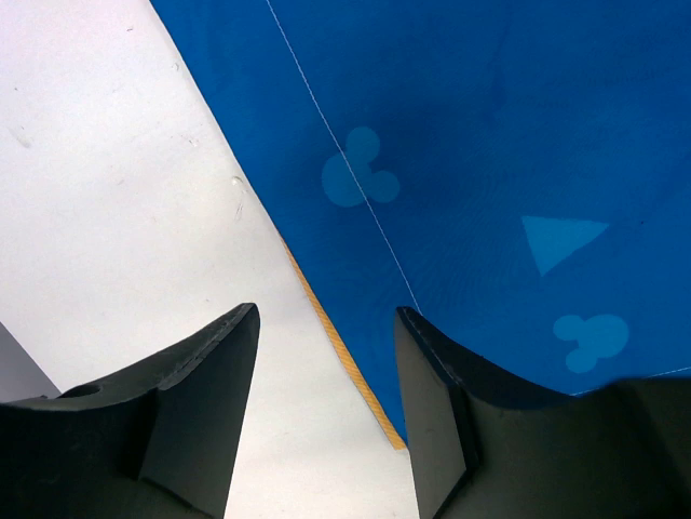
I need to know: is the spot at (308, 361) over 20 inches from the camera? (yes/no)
no

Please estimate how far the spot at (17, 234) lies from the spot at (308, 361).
17.8 centimeters

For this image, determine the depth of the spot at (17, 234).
23.4 centimeters

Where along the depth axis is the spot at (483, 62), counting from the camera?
16.1 centimeters

